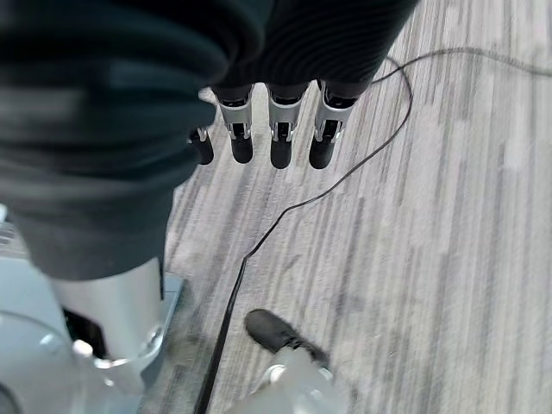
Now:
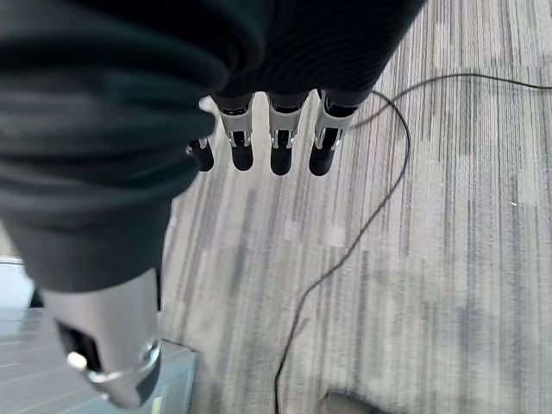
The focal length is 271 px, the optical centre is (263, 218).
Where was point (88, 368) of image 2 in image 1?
on the gripper
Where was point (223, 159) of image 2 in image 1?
hidden
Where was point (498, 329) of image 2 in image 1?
[474, 276]
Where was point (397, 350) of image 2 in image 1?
[380, 288]
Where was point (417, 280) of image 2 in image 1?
[406, 227]
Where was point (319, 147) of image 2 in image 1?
on the gripper
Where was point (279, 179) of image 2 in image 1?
hidden
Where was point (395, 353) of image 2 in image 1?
[379, 290]
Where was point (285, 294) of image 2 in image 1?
[280, 231]
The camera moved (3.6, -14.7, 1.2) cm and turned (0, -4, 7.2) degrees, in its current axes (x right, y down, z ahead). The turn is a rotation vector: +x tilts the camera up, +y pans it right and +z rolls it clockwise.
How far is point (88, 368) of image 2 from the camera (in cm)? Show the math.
In image 1: it moves with the camera, so can't triangulate
Depth by eye ~ 7.4 cm
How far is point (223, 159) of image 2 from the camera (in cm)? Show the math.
In image 1: hidden, so can't triangulate
Depth by eye ~ 72.0 cm
